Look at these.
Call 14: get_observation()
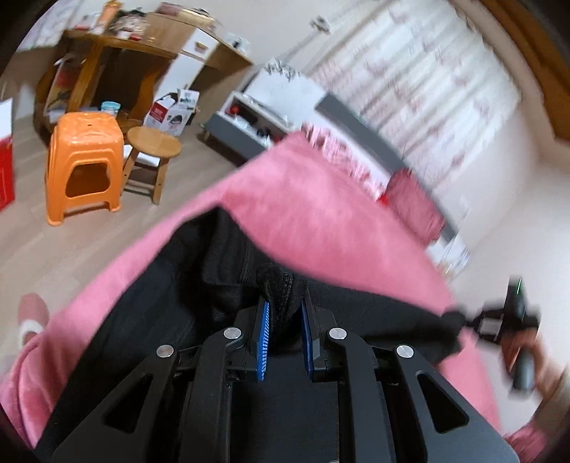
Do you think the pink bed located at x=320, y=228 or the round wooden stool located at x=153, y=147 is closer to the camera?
pink bed
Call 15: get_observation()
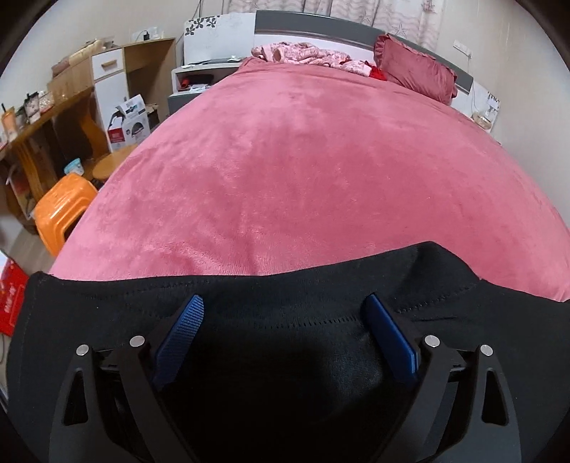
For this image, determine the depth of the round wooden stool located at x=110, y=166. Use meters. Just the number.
0.59
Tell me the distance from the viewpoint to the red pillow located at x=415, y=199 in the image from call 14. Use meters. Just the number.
1.56
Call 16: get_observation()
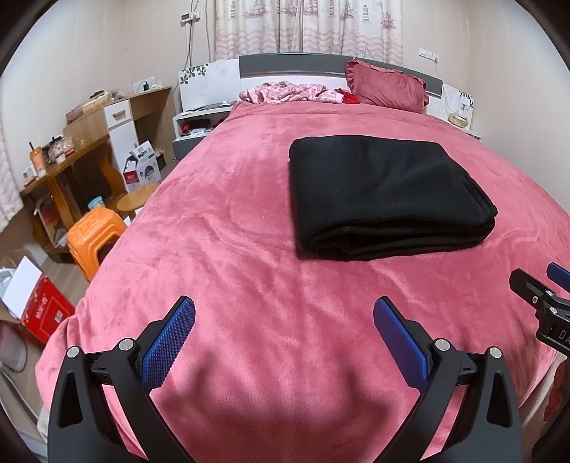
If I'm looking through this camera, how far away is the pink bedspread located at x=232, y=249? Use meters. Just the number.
0.25
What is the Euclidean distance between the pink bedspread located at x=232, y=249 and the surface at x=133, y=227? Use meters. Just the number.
0.19
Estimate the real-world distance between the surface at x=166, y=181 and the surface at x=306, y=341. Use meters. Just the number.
0.40
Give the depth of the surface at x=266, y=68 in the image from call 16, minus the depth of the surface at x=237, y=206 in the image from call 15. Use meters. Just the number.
1.17
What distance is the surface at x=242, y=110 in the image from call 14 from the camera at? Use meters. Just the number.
1.41
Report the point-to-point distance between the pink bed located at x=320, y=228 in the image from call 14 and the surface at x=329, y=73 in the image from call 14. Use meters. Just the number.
1.62
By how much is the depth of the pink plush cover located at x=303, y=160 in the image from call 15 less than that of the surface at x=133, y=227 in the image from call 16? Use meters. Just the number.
0.10
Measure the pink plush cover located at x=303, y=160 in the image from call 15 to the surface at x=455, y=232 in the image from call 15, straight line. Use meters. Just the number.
0.16
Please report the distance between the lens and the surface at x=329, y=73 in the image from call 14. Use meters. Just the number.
1.35
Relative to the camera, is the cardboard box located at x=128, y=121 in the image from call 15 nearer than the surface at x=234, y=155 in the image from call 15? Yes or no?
No
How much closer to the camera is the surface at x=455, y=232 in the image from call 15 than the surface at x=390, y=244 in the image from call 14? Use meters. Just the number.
0.54
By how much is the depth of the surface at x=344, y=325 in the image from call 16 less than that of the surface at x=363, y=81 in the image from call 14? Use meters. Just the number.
1.14
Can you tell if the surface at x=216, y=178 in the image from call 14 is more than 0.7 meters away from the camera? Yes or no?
Yes
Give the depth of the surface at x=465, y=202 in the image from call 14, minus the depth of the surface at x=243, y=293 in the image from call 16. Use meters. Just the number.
1.43
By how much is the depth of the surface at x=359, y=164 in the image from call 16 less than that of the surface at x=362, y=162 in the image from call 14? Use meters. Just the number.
1.32
